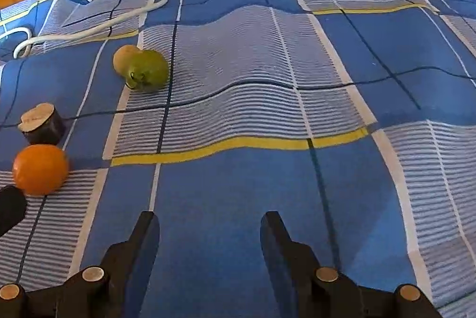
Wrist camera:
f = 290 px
From the camera's view, is it untrue that the tangerine at x=40, y=165 is not to the right of the small tan round fruit at x=127, y=52?
A: no
B: yes

A

If the green fruit at x=145, y=71 were pushed toward the right edge of the photo, would it get horizontally farther from the tangerine at x=40, y=165?
A: yes
B: no

A

To move the small tan round fruit at x=127, y=52 away from the middle of the image, do I slide it left or right?
A: left
B: right

A

